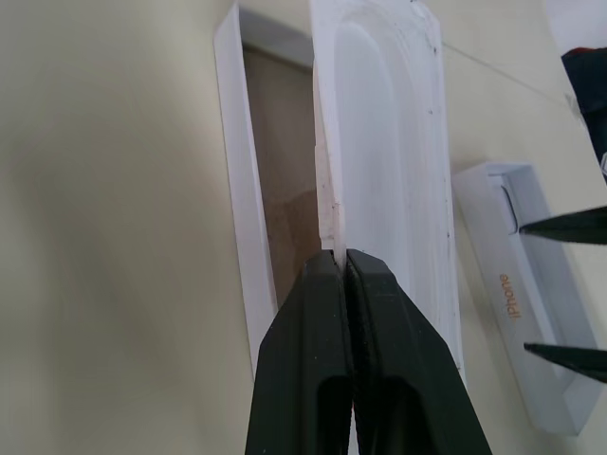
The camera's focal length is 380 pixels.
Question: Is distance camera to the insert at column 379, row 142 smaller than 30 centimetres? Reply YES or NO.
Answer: YES

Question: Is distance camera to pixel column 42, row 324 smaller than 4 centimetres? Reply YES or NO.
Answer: NO

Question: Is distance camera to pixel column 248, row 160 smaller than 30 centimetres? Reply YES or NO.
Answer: YES

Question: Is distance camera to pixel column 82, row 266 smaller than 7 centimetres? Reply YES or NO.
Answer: NO

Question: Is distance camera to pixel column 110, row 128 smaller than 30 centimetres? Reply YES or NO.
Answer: YES

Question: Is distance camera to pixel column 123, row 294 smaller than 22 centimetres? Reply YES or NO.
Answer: YES

